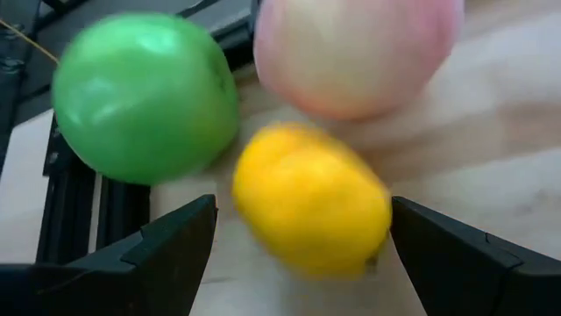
Question: Reading the scene left to right like a line of text, which comes first, the lemon or the green apple?
Answer: The green apple.

Question: If a tool sweeps the pink peach leftward in the camera image, does the pink peach get closer to the green apple?
Answer: Yes.

